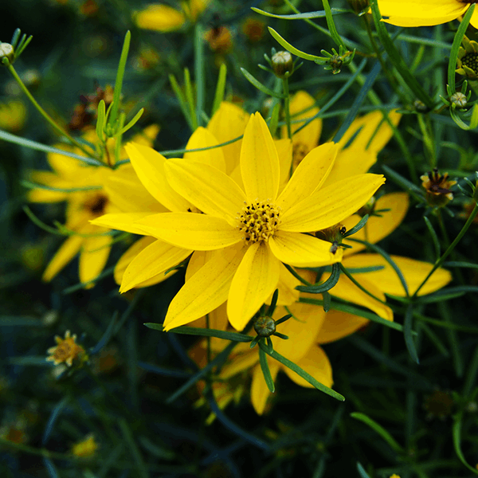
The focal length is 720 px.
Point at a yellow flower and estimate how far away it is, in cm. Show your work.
Pixel: (248, 223)
Endpoints: (165, 319), (380, 175)
Apparent span = sqrt((380 - 165)^2 + (319 - 175)^2) = 259 px
Real span ≈ 4.5 cm
Distance from the camera = focal length * real span / apparent span = 720 * 4.5 / 259 = 12.5 cm
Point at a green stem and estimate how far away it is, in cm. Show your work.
Pixel: (45, 112)
Endpoints: (7, 65), (88, 156)
Apparent span = sqrt((88 - 7)^2 + (156 - 65)^2) = 122 px
Real span ≈ 2.4 cm
Distance from the camera = focal length * real span / apparent span = 720 * 2.4 / 122 = 14.2 cm
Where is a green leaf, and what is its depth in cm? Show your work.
Pixel: (202, 332)
Endpoints: (143, 324), (252, 338)
Apparent span = sqrt((252 - 143)^2 + (338 - 324)^2) = 110 px
Real span ≈ 2.0 cm
Distance from the camera = focal length * real span / apparent span = 720 * 2.0 / 110 = 13.1 cm
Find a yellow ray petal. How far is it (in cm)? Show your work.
Pixel: (407, 271)
Endpoints: (346, 263), (449, 281)
Apparent span = sqrt((449 - 346)^2 + (281 - 263)^2) = 105 px
Real span ≈ 2.2 cm
Distance from the camera = focal length * real span / apparent span = 720 * 2.2 / 105 = 15.1 cm
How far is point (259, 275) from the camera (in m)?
0.123
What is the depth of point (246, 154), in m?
0.128
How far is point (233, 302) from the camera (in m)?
0.116
